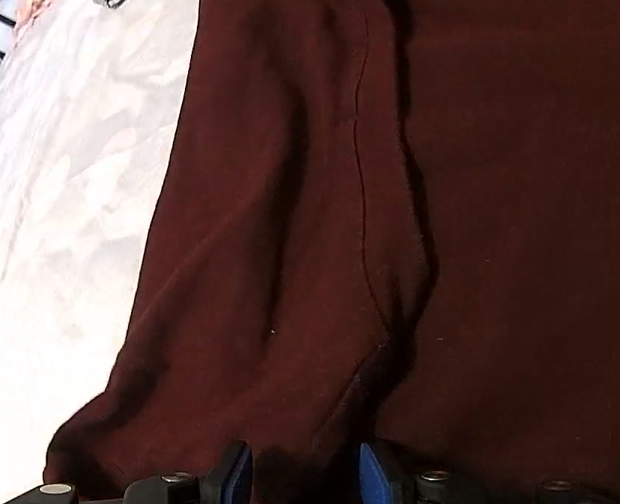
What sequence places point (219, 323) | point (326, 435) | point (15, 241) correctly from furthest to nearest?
1. point (15, 241)
2. point (219, 323)
3. point (326, 435)

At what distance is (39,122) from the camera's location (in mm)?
687

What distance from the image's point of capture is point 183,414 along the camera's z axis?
0.670 ft

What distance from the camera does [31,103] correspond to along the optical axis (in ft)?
2.609

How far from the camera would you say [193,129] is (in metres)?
0.273

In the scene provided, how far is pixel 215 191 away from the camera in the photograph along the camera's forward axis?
24.9cm

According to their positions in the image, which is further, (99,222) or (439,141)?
(99,222)

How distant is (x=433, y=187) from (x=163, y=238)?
137mm

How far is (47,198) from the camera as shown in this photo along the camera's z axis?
0.510 metres

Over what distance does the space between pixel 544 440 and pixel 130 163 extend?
1.097 ft

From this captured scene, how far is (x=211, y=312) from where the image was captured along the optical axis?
21.8 cm

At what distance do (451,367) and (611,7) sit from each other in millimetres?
136

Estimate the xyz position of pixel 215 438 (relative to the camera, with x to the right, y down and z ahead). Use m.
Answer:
(-0.034, 0.065, 0.188)

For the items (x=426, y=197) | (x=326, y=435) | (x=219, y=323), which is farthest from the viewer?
(x=219, y=323)

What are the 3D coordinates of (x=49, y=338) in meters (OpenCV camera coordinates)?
(-0.193, 0.060, 0.381)

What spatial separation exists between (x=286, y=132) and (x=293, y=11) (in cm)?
7.9

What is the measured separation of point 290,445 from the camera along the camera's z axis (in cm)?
16.3

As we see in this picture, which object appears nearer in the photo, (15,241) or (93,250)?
(93,250)

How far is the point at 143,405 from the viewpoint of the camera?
0.216 metres

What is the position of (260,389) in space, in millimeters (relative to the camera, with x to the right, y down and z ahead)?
(-17, 47, 190)

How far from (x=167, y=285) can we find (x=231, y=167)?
60 mm

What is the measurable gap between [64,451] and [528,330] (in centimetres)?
18.9
